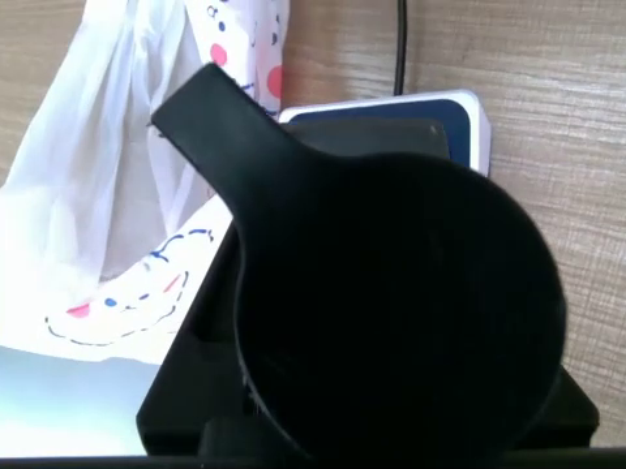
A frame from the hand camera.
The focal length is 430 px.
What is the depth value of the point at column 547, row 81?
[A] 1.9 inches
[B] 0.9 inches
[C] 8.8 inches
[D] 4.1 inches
[C]
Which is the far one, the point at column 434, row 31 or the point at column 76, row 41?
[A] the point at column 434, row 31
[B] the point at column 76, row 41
[B]
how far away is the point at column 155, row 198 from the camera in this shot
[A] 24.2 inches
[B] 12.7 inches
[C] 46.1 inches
[B]
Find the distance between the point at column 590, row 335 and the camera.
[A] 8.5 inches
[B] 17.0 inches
[A]
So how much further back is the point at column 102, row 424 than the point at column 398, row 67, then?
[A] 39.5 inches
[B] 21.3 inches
[A]
